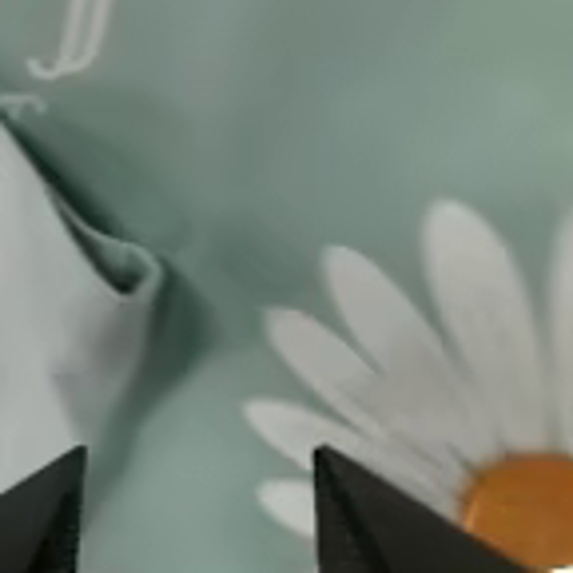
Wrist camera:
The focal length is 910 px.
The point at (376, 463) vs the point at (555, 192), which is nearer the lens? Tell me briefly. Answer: The point at (555, 192) is the nearer one.
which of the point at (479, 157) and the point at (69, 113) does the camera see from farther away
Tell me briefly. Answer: The point at (69, 113), it's more distant.
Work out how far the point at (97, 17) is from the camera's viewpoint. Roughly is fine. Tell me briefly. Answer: Close to 16 centimeters.
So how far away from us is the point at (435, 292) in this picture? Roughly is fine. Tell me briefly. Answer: It's 16 centimeters away.
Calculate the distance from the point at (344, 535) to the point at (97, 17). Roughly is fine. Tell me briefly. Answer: Looks like 11 centimeters.
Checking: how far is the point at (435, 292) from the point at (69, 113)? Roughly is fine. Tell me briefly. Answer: It's about 8 centimeters.
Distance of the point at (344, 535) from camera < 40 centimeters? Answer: Yes
